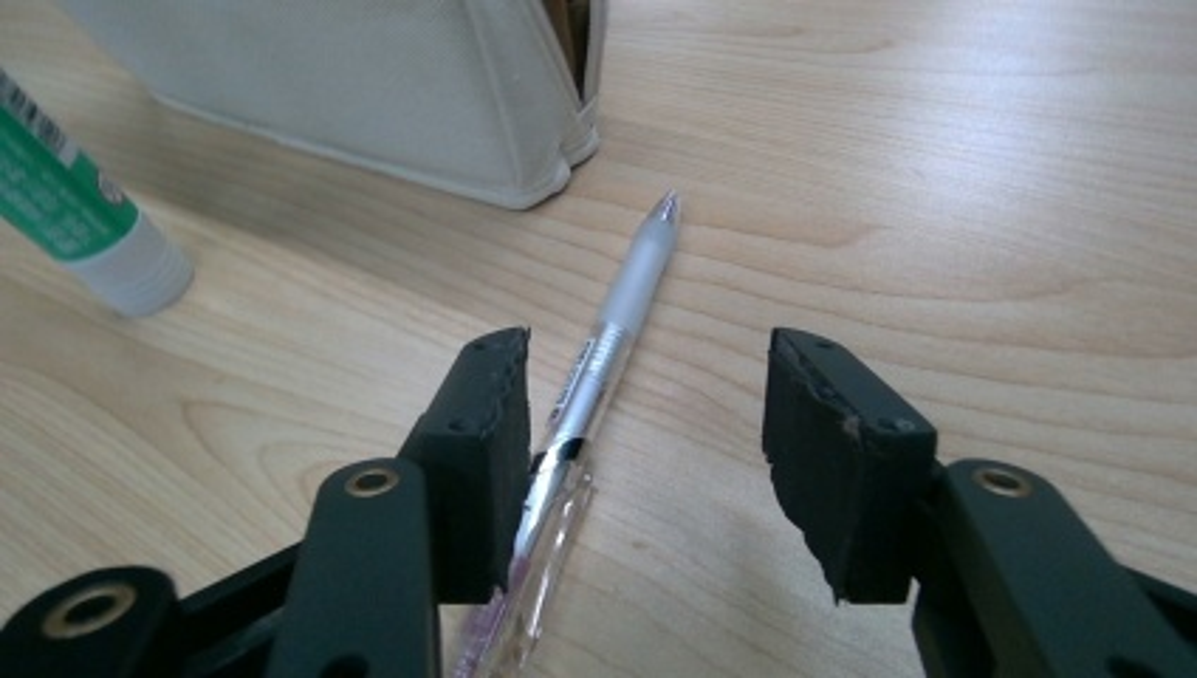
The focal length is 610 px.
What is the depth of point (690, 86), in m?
0.223
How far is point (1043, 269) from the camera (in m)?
0.159
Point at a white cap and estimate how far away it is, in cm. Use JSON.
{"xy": [139, 275], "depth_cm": 17.8}
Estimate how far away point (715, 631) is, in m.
0.120
